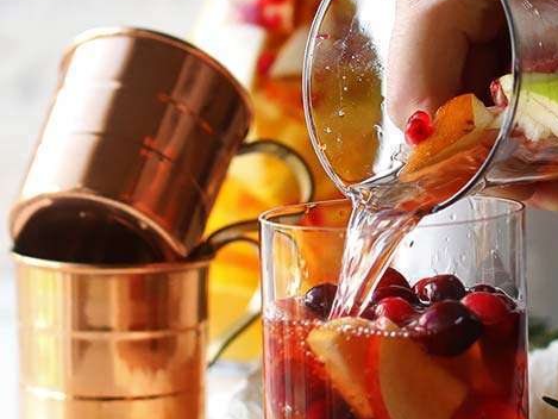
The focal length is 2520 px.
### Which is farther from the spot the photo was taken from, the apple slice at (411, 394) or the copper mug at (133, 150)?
copper mug

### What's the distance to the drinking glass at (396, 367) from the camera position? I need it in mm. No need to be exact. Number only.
746

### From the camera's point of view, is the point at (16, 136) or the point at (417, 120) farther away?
point at (16, 136)

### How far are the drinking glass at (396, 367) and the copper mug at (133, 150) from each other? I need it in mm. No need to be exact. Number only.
186

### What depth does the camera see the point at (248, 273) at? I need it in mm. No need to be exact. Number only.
1043

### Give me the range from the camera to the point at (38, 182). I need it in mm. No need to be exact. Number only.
896

